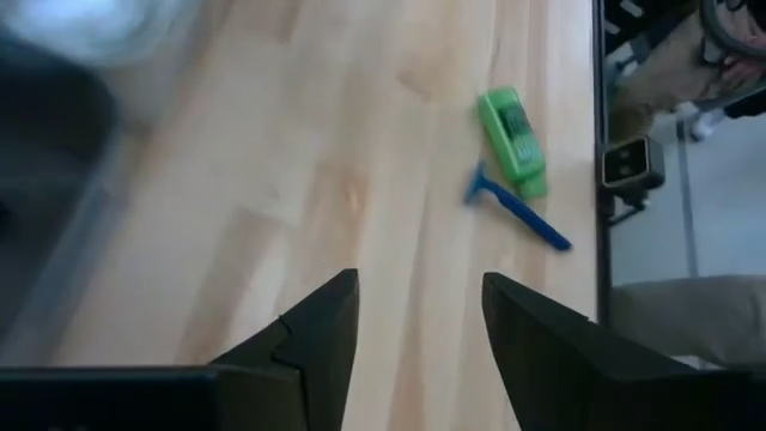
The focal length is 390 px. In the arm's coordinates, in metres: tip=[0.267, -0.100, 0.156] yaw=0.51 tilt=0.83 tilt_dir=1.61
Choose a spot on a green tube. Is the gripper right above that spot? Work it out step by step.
Green tube: pixel (512, 141)
Spot straight below the gripper: (292, 330)
Error right in the picture ≈ 0.162 m
Error up in the picture ≈ 0.157 m
Picture right, in the arm's axes = (cos(yaw), sin(yaw)) = (cos(0.51), sin(0.51)) = (0.873, 0.488)
Picture up, in the arm's axes = (-sin(yaw), cos(yaw)) = (-0.488, 0.873)
Move = error right * picture right + error up * picture up = 0.162 * (0.873, 0.488) + 0.157 * (-0.488, 0.873) = (0.065, 0.216) m
Goal = tip + move = (0.267, -0.100) + (0.065, 0.216) = (0.332, 0.116) m
Length of the move = sqrt(0.065^2 + 0.216^2) = 0.226 m
Lined up (within 0.02 m)? 0.226 >= 0.02, so no
